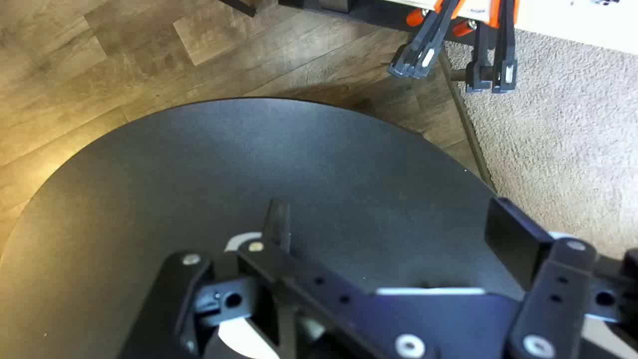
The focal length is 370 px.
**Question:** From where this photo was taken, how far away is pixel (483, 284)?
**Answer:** 1.9 feet

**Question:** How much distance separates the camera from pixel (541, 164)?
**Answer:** 4.3 feet

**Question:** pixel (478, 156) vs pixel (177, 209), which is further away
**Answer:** Pixel (478, 156)

